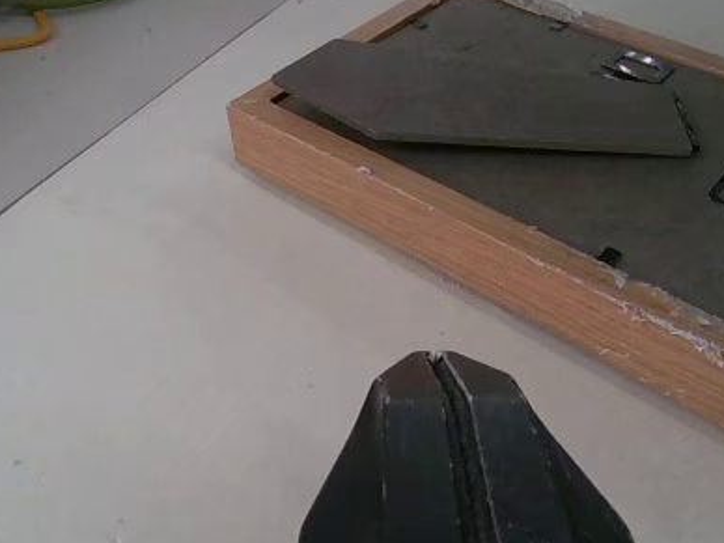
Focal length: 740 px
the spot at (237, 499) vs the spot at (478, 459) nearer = The spot at (478, 459)
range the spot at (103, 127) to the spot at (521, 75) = 148 millimeters
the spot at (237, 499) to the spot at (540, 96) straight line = 154 millimeters
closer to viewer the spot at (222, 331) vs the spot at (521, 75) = The spot at (222, 331)
